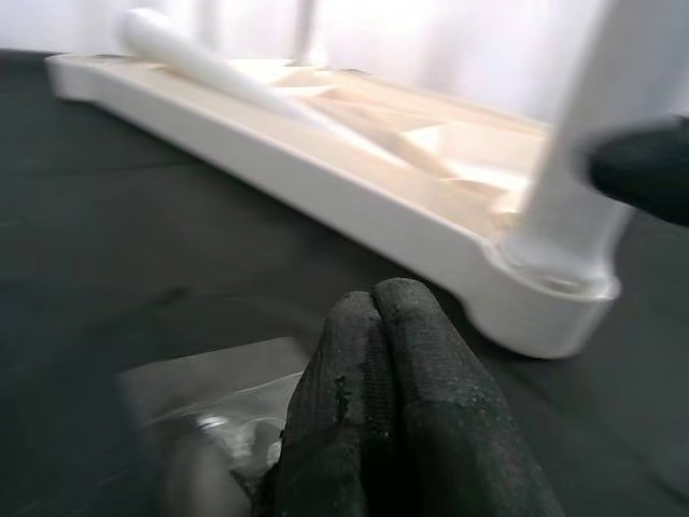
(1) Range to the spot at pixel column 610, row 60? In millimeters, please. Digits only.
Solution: 146
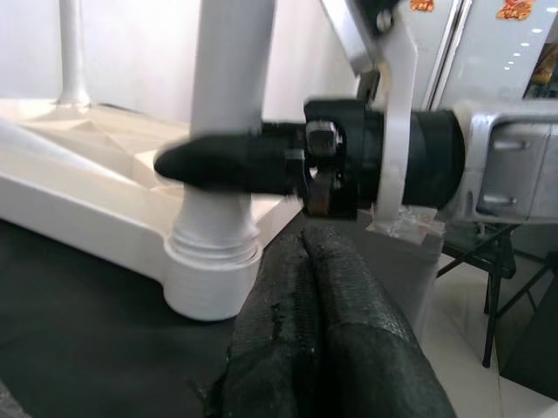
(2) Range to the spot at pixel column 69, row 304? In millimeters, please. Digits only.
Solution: 223
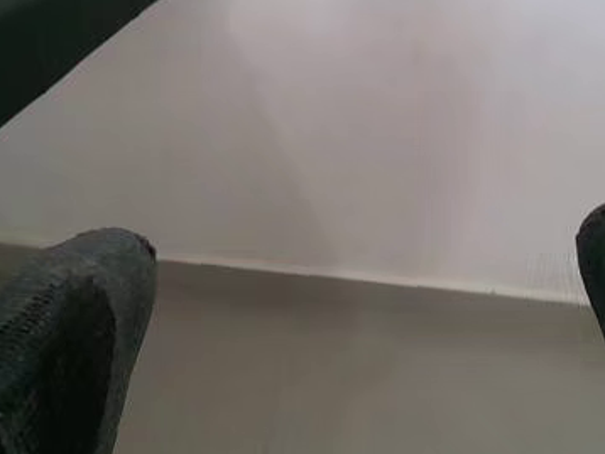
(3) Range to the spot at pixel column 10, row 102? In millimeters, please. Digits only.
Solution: 534
